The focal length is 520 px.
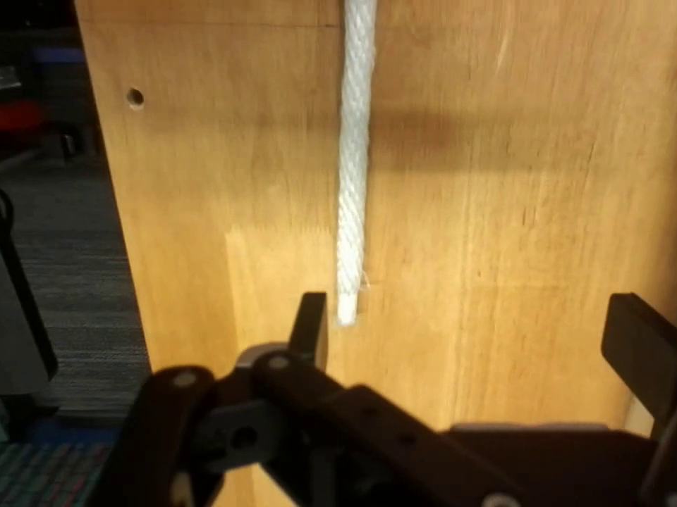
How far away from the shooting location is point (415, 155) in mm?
310

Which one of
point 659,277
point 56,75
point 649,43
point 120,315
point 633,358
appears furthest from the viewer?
point 120,315

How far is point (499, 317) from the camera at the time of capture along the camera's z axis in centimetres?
35.5

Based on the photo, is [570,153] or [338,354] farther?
[338,354]

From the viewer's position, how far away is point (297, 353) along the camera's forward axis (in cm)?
12.2

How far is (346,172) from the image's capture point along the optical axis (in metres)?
0.31

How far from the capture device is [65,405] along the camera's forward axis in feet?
4.94

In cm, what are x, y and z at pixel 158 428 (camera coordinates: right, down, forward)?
(-3.2, 3.1, 9.4)

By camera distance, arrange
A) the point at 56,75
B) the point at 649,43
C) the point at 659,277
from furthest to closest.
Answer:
the point at 56,75 → the point at 659,277 → the point at 649,43

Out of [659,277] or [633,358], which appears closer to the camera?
[633,358]

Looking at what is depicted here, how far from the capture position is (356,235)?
323 mm

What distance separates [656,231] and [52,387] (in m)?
1.57

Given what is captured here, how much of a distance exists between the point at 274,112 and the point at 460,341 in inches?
7.93

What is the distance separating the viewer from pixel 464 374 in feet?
1.24

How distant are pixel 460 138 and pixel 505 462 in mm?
246

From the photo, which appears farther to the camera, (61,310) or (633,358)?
(61,310)

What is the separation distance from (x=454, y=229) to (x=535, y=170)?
0.200 ft

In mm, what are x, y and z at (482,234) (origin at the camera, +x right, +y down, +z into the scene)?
(93, -12, 329)

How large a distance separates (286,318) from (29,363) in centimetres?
20.4

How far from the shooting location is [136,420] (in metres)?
0.10

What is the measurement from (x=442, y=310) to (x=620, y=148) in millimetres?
152

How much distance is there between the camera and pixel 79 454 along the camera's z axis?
4.511 ft

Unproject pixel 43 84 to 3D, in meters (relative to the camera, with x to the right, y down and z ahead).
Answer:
(-0.585, -0.338, 1.077)
